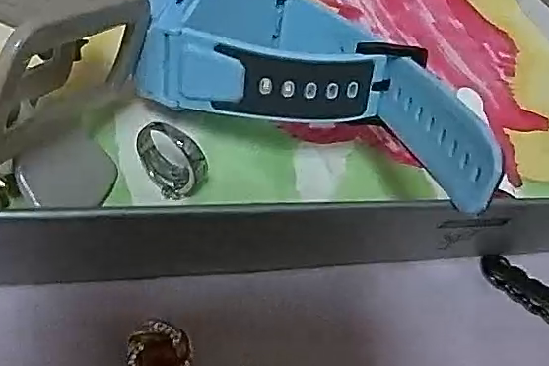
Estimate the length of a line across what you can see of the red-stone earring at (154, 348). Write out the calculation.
Physical size ≈ 1.4 cm
Edges: (126, 348), (192, 348)
Size in the image = 192 - 126 = 66 px
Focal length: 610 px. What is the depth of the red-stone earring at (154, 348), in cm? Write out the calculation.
Depth = focal length · physical size / size in the image = 610 · 1.4 / 66 = 12.9 cm
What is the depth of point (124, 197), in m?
0.156
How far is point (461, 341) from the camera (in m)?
0.159
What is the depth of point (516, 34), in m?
0.305
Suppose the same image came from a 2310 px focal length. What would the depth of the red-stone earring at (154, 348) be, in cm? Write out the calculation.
Depth = focal length · physical size / size in the image = 2310 · 1.4 / 66 = 49.0 cm
